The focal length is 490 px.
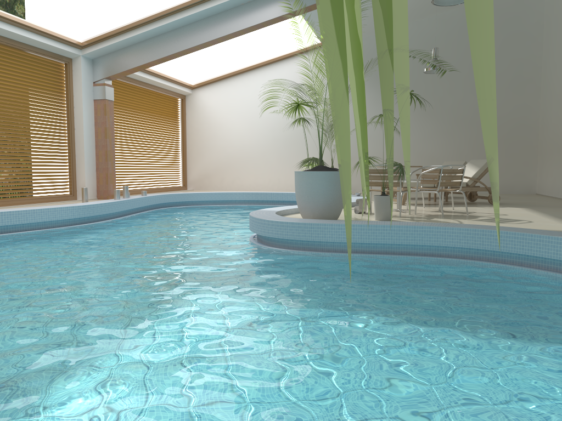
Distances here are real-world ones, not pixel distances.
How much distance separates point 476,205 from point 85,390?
8224 millimetres

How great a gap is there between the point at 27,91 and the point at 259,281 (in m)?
7.84

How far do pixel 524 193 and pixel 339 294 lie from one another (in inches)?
447

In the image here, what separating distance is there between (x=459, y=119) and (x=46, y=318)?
12561 mm

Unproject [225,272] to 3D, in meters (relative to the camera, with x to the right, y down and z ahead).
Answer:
(-0.50, 0.56, 4.40)

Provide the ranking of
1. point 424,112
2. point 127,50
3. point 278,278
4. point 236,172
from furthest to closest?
1. point 236,172
2. point 424,112
3. point 127,50
4. point 278,278

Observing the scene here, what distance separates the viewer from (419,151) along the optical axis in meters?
13.7

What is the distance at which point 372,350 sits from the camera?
8.18ft

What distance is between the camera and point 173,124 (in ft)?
50.1

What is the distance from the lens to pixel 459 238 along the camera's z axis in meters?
4.96

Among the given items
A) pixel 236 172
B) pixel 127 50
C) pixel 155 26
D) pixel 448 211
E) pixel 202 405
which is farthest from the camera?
pixel 236 172

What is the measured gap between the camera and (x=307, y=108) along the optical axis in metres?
14.5

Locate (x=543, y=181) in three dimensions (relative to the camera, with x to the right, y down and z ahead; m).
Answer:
(6.67, -0.73, 12.36)

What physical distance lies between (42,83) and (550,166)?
1163 cm

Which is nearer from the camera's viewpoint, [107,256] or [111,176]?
[107,256]

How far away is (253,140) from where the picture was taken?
14979mm

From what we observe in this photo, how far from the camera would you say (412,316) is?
307 centimetres

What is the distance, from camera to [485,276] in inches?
167

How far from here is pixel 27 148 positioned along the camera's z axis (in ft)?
31.3

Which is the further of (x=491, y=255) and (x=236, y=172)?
(x=236, y=172)

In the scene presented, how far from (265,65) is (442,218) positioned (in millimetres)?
9635

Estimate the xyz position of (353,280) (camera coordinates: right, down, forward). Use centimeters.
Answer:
(61, 59, 407)

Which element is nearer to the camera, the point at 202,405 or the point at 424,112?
the point at 202,405
